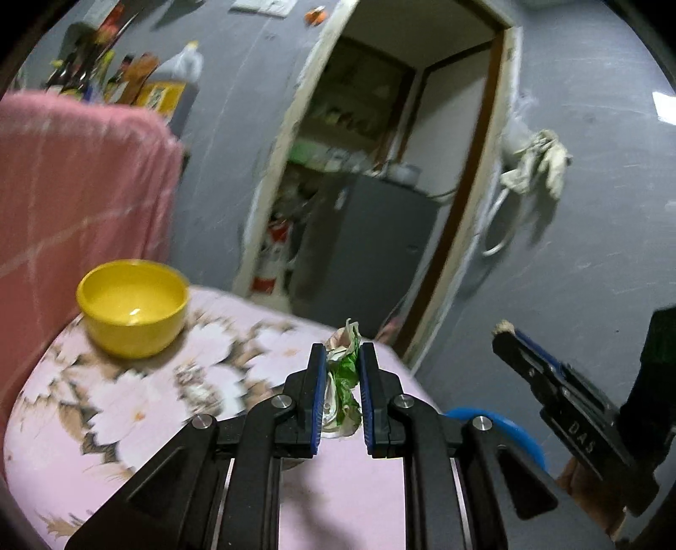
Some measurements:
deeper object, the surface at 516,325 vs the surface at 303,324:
the surface at 516,325
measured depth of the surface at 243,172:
57.6 cm
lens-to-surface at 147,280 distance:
26.5 cm
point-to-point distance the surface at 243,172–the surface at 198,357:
49.7 cm
